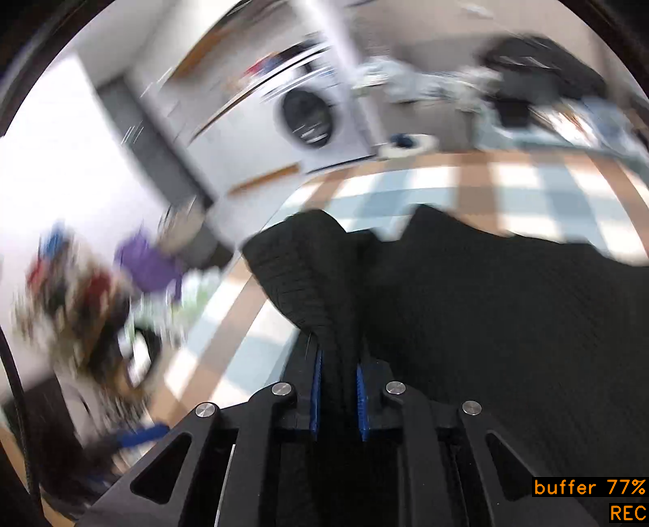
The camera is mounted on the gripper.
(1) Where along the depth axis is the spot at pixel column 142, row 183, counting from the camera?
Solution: approximately 1.55 metres
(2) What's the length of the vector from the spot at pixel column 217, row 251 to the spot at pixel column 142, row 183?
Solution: approximately 1.01 metres
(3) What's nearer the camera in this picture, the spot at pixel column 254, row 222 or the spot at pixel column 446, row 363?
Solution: the spot at pixel column 446, row 363
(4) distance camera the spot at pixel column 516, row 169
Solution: approximately 0.27 metres
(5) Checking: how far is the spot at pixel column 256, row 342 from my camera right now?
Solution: approximately 0.26 metres
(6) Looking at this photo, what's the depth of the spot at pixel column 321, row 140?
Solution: approximately 1.82 metres
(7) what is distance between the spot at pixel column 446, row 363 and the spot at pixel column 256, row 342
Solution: approximately 0.20 metres
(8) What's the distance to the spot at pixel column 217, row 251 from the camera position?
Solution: approximately 1.72 metres
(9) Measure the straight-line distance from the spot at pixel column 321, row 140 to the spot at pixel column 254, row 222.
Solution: approximately 0.89 metres
